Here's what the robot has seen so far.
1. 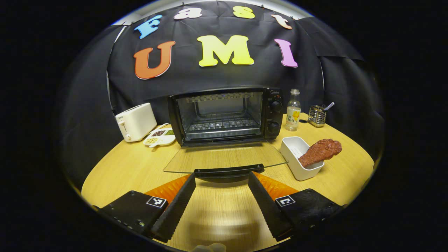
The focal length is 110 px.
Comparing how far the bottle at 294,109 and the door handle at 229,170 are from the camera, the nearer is the door handle.
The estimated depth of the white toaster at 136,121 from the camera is 37.6 cm.
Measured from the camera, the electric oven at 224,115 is 48.3 cm away.
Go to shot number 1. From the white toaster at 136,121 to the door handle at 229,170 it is 44.7 cm.
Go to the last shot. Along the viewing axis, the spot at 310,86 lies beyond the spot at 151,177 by 38.1 cm.
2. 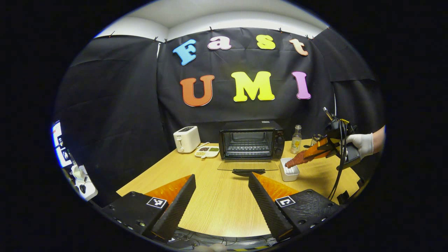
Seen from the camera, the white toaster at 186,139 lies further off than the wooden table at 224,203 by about 38.1 cm.
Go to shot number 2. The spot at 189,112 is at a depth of 89.0 cm.
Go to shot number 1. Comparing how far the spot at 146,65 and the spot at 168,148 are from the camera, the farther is the spot at 146,65.
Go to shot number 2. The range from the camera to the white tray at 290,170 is 36.8 cm.
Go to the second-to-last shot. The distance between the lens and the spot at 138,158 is 29.0 cm.
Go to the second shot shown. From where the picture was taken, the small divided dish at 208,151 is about 68.4 cm away.
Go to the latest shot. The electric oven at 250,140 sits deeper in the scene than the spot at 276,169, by 27.4 cm.
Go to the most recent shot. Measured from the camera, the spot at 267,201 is 7.2 cm away.
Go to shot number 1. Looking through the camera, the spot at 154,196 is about 6.6 cm away.
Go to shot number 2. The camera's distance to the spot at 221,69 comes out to 79.3 cm.
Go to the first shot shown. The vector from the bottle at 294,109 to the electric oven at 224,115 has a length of 28.8 cm.
